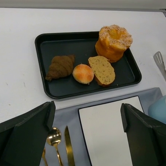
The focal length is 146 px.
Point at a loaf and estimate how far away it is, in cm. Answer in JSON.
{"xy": [113, 42], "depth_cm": 47.5}
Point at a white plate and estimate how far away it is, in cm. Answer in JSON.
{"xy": [109, 136], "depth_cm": 41.3}
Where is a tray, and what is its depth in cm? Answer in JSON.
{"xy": [67, 46], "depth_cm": 51.6}
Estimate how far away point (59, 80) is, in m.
0.453
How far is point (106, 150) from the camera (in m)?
0.395
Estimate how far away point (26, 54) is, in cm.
46.2
